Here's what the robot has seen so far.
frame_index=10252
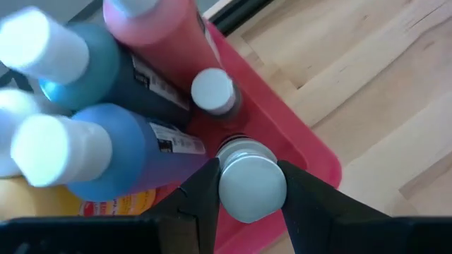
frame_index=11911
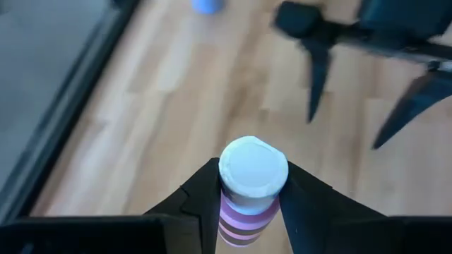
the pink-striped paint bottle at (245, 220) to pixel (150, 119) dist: 27.2 centimetres
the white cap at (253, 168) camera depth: 8.9 centimetres
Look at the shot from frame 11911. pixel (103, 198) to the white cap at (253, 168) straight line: 29.2 centimetres
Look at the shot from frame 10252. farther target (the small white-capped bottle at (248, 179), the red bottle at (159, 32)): the red bottle
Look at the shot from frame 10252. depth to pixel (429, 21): 22.5 centimetres
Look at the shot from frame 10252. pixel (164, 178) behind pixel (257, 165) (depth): 6.1 centimetres
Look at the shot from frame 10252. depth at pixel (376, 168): 21.7 centimetres
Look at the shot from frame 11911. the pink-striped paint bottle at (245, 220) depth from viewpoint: 10.0 centimetres
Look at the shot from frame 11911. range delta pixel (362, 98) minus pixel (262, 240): 3.9 centimetres
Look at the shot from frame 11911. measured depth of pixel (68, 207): 30.9 centimetres
